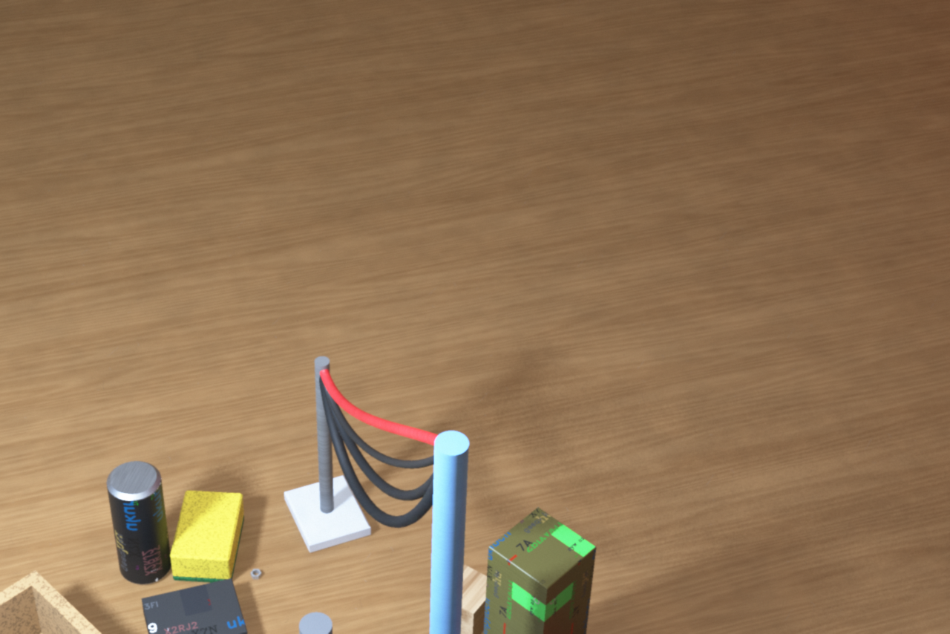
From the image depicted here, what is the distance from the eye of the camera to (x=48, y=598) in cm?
167.0

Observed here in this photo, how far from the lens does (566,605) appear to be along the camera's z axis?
1.60 m

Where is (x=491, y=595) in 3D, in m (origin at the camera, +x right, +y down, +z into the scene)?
(0.016, 0.260, 1.623)

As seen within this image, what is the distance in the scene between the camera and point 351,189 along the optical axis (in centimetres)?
229.7

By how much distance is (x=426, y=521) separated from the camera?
186.1 centimetres

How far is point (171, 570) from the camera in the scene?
179.8 cm

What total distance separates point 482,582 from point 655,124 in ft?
2.99

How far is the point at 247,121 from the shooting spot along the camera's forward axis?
2407 mm

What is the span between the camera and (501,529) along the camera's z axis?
185.5cm

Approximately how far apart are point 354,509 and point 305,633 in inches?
11.46

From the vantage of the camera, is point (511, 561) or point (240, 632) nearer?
point (511, 561)

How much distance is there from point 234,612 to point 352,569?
0.14m

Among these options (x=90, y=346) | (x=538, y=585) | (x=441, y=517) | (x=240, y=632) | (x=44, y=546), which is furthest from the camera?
(x=90, y=346)

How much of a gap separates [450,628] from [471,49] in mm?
1249

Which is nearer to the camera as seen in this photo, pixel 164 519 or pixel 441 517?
pixel 441 517

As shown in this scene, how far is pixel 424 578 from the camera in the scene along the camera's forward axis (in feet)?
5.91

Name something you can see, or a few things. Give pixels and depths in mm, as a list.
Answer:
- sponge (207, 537): 1783 mm

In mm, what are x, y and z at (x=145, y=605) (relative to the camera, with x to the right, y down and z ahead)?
(-327, 286, 1729)
